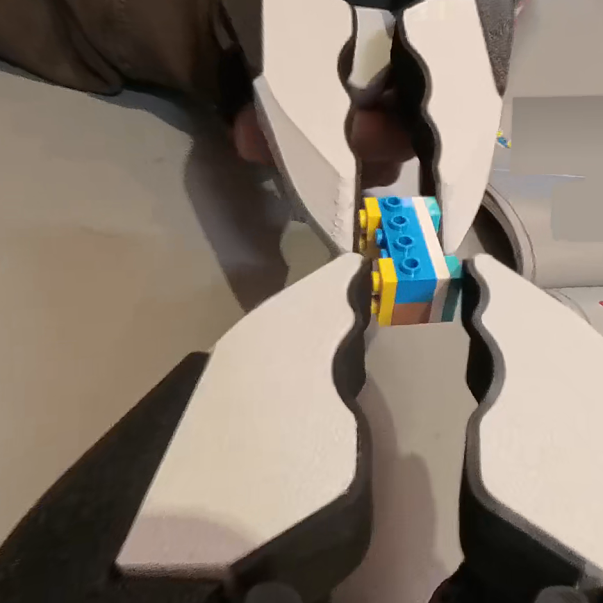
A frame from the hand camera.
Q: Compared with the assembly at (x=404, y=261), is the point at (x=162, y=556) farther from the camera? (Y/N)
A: N
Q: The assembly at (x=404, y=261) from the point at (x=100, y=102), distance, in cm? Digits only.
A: 21.8
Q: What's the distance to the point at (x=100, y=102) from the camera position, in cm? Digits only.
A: 29.3
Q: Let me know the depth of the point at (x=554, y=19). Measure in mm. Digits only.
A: 519
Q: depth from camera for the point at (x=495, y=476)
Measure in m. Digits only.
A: 0.071
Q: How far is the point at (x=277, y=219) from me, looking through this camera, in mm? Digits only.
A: 263
